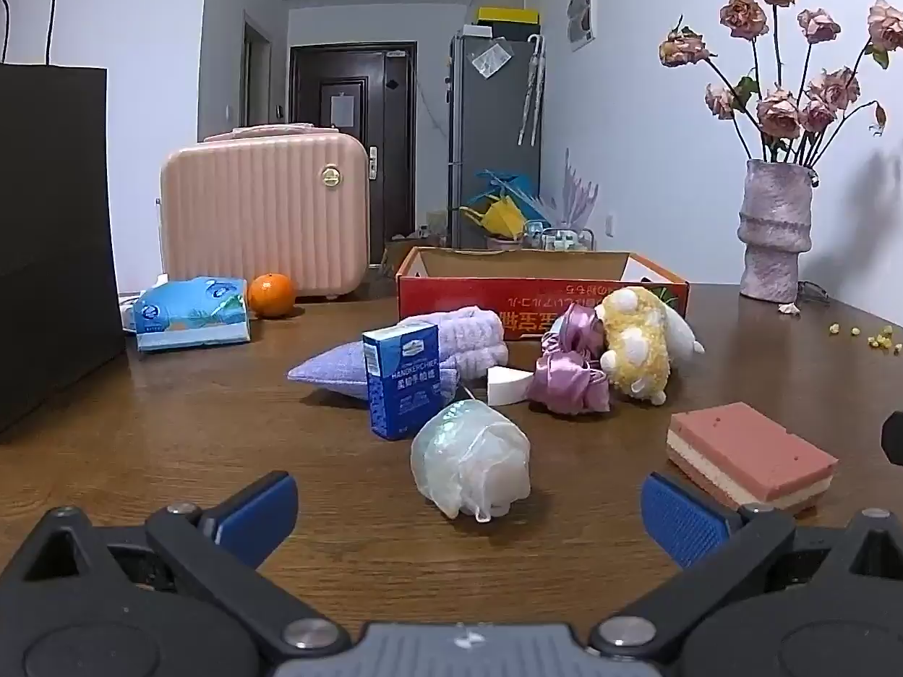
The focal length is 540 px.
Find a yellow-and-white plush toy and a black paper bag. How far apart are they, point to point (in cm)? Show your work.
Yellow-and-white plush toy: pixel (637, 363), depth ≈ 41.7 cm
Black paper bag: pixel (26, 193), depth ≈ 34.9 cm
Difference in the image plane ≈ 55.3 cm
Depth difference = 41.7 − 34.9 = 6.8 cm
Distance = √(difference in the image plane² + depth difference²) = √(55.3² + 6.8²) = 55.7 cm
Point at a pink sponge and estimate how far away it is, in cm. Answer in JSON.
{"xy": [737, 454], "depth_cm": 29.2}
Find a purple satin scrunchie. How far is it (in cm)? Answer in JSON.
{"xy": [572, 385], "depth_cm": 39.7}
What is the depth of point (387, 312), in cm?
69.8
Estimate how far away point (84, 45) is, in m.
2.162
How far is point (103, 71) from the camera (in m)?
0.431
